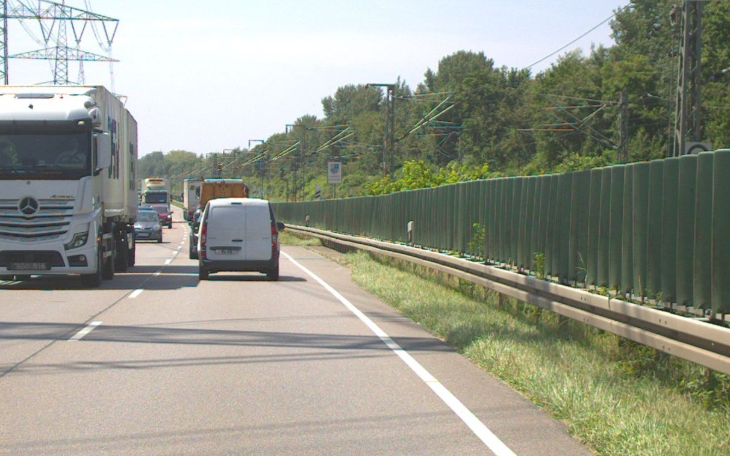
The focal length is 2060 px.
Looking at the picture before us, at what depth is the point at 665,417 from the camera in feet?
46.7

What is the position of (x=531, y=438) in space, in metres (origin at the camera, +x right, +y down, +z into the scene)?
(1.13, 1.42, 14.07)

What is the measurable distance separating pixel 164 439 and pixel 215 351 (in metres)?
8.23

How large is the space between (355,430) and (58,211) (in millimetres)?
26150

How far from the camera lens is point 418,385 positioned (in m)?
17.8

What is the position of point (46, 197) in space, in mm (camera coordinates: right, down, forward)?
(-6156, -589, 39685)

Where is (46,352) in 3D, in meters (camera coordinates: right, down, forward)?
(-3.30, 1.28, 21.26)

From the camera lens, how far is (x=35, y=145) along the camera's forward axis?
134 ft

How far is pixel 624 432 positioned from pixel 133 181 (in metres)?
31.7

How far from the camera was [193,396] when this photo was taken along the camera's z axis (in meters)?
16.6

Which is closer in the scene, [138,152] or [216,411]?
[216,411]

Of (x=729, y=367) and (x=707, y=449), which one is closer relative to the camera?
(x=707, y=449)

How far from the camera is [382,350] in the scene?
22.2 m

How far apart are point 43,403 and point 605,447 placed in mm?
4836

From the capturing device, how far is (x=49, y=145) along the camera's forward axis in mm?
41799

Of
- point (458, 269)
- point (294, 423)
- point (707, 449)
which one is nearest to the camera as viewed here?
point (707, 449)

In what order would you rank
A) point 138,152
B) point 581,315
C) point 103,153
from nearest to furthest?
point 581,315
point 103,153
point 138,152

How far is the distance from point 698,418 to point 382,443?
7.33 feet

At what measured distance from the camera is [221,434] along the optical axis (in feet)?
46.0

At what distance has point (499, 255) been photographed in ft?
104

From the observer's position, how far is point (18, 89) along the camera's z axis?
41464 mm

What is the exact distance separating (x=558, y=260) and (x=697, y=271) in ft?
27.7

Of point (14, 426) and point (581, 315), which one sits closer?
point (14, 426)
